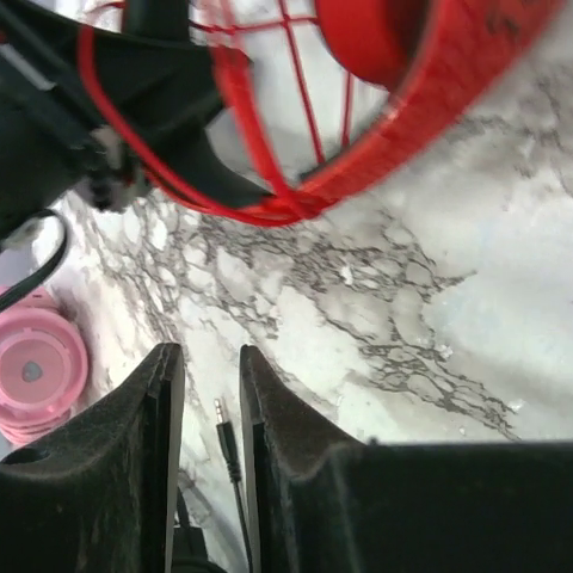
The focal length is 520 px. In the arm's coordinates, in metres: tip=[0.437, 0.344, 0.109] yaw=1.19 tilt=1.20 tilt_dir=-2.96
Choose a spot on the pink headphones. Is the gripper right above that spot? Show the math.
Pink headphones: pixel (23, 357)
Going straight down, the gripper lands at: (411, 339)
Offset right in the picture ~ -0.328 m
Offset up in the picture ~ -0.027 m
Picture right, in the arm's axes = (cos(yaw), sin(yaw)) = (cos(1.19), sin(1.19)) = (0.372, 0.928)
Picture up, in the arm's axes = (-sin(yaw), cos(yaw)) = (-0.928, 0.372)
Move = offset right * picture right + offset up * picture up = -0.328 * (0.372, 0.928) + (-0.027) * (-0.928, 0.372) = (-0.097, -0.314) m
New position = tip + move = (0.437, 0.344) + (-0.097, -0.314) = (0.340, 0.030) m
Length of the move = sqrt((-0.097)**2 + (-0.314)**2) = 0.329 m
Lined up (within 0.02 m)? 0.329 >= 0.02, so no
